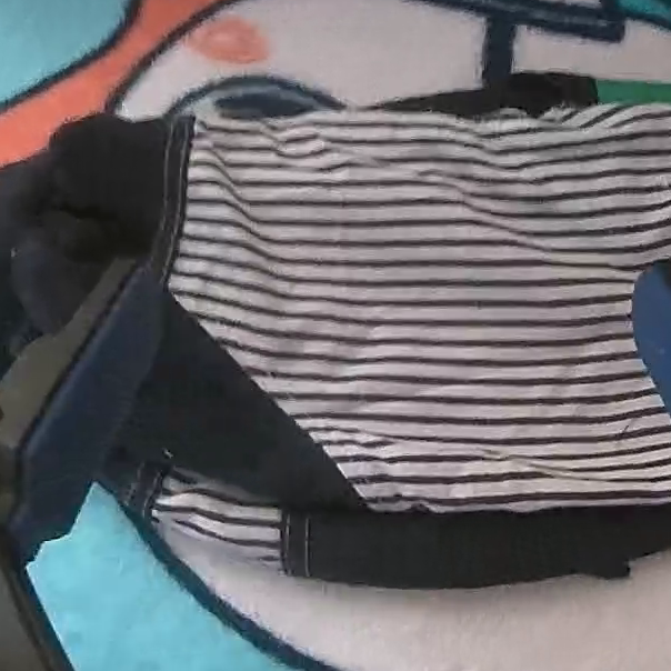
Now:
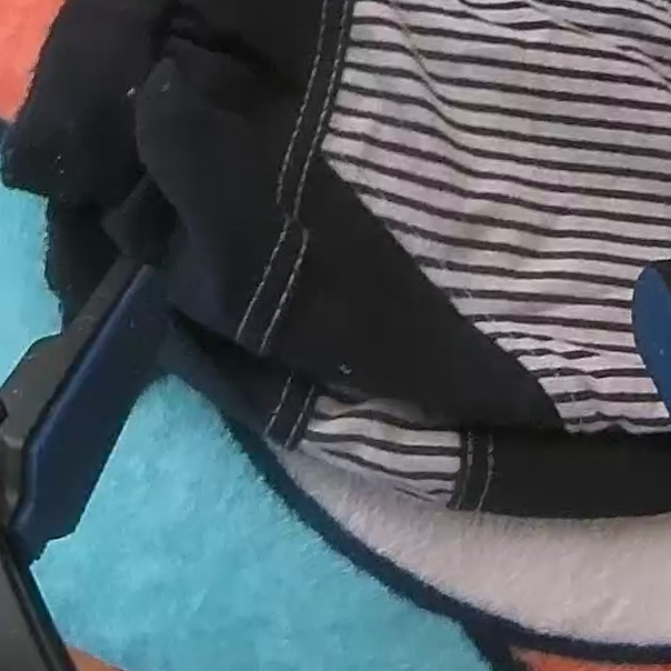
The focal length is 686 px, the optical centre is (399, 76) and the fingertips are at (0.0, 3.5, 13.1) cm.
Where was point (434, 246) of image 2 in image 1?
[261, 359]
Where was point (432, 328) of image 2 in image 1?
[251, 424]
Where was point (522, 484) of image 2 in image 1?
[340, 555]
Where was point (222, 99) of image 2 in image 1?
[79, 254]
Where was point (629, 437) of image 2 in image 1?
[431, 515]
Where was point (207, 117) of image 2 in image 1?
[65, 267]
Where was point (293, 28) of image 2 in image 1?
[139, 195]
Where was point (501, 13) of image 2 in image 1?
[312, 160]
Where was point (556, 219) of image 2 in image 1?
[368, 330]
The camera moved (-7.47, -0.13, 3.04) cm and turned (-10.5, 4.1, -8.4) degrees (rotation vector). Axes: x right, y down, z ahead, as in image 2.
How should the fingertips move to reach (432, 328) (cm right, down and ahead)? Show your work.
Same point in image 1: (251, 424)
Lens distortion: too large to triangulate
Depth ≈ 15.3 cm
Right of the camera ≈ 0.8 cm
Down from the camera ≈ 5.9 cm
From the fingertips = (right, down, depth) − fingertips = (0.8, 5.9, 15.3) − (0.0, 3.5, 13.1) = (0.8, 2.4, 2.2) cm
Is that point where the fingertips would close? no
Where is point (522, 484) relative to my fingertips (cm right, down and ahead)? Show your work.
Same point in image 1: (340, 555)
Lens distortion: too large to triangulate
Depth ≈ 14.1 cm
Right of the camera ≈ 2.9 cm
Down from the camera ≈ 9.8 cm
From the fingertips = (right, down, depth) − fingertips = (2.9, 9.8, 14.1) − (0.0, 3.5, 13.1) = (2.9, 6.3, 1.0) cm
Is that point where the fingertips would close? no
